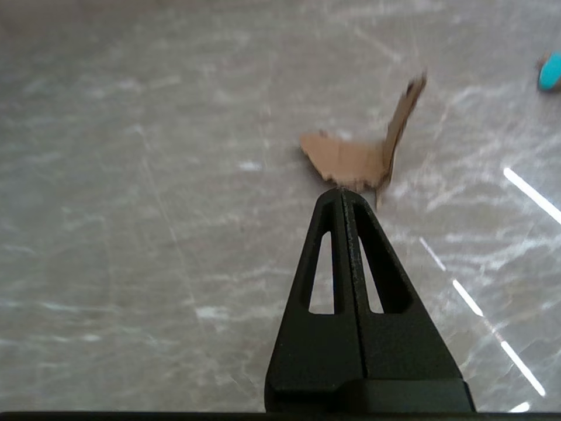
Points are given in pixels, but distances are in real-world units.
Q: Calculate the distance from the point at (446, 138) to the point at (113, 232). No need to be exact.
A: approximately 23 centimeters
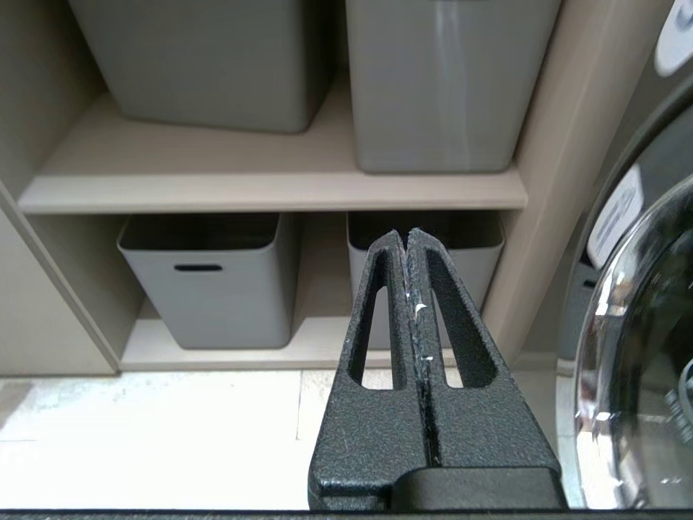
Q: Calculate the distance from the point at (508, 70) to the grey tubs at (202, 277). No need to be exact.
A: approximately 57 centimeters
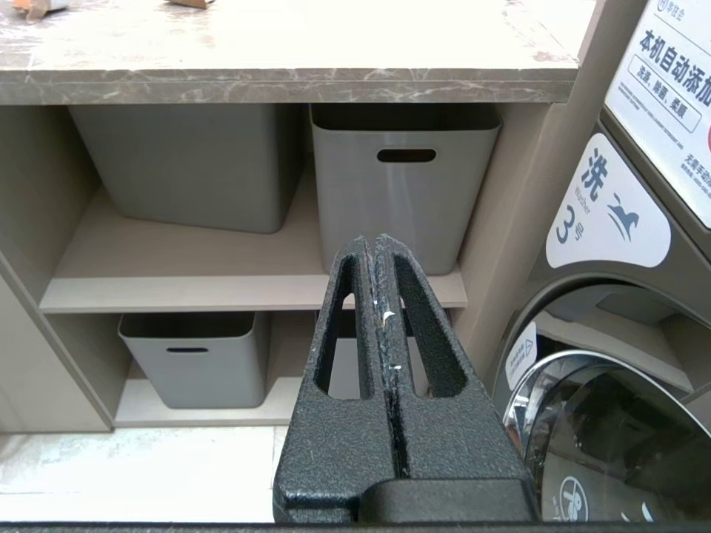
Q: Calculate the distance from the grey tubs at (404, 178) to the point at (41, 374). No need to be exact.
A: approximately 78 centimeters
